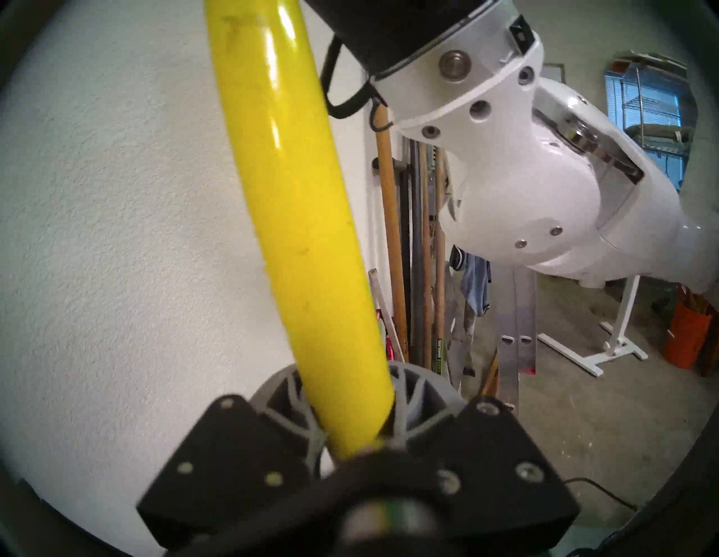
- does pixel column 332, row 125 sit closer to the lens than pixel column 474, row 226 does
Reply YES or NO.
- NO
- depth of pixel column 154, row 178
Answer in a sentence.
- The depth of pixel column 154, row 178 is 24.3 cm.
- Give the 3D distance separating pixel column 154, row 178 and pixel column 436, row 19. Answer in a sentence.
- A straight line from pixel column 154, row 178 to pixel column 436, row 19 would be 28.0 cm long.
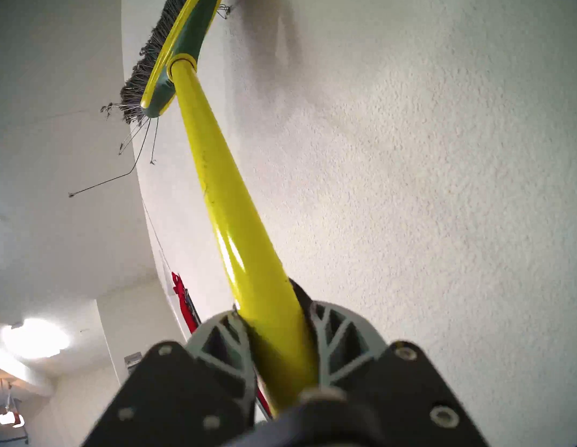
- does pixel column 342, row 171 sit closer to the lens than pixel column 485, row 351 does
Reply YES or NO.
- NO
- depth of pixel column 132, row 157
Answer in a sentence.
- The depth of pixel column 132, row 157 is 221.8 cm.
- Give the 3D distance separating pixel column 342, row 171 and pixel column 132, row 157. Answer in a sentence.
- A straight line from pixel column 342, row 171 to pixel column 132, row 157 would be 245.5 cm long.
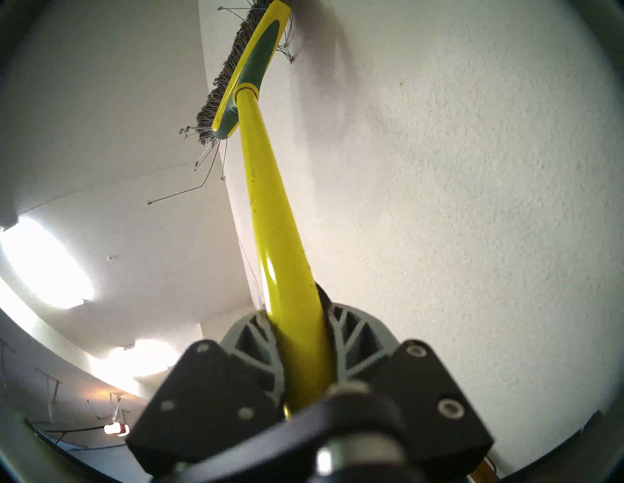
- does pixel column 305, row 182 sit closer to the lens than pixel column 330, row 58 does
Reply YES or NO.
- NO
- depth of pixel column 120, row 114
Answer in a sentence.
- The depth of pixel column 120, row 114 is 146.9 cm.
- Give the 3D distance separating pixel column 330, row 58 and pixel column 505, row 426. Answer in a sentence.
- A straight line from pixel column 330, row 58 to pixel column 505, row 426 would be 57.6 cm long.
